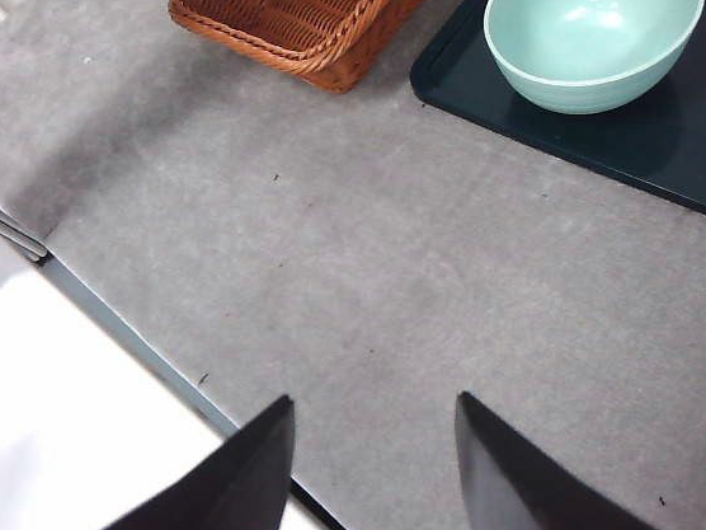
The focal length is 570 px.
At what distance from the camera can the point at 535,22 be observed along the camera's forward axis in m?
0.38

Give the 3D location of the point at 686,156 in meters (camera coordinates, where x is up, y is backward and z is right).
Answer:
(0.063, -0.329, 0.194)

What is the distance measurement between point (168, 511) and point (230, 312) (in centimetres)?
32.6

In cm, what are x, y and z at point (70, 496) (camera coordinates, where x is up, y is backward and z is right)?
(-15.1, -37.8, -18.4)

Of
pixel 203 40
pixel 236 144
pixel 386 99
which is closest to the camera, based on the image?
pixel 386 99

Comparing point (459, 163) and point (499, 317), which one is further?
point (459, 163)

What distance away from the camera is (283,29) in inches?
19.65

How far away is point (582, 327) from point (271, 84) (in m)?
0.32

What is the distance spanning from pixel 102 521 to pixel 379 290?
225 millimetres

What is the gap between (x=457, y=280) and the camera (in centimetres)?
34.9

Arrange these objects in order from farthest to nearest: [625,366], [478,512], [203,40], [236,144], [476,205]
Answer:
1. [203,40]
2. [236,144]
3. [476,205]
4. [625,366]
5. [478,512]

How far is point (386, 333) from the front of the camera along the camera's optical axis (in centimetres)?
35.0

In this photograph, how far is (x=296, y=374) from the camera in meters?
0.36

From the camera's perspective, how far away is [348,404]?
0.34m

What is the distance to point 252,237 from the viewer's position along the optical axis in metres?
0.42

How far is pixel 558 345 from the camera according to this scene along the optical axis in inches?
12.28

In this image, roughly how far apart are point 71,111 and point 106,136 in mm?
68

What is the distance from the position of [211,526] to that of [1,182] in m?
0.58

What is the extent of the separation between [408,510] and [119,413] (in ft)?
0.69

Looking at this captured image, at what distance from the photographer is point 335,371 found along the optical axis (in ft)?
1.15

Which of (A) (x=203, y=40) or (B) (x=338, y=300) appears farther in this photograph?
(A) (x=203, y=40)

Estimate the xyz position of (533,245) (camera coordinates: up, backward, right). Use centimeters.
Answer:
(1.2, -34.2, 10.9)

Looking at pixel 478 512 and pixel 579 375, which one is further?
pixel 579 375
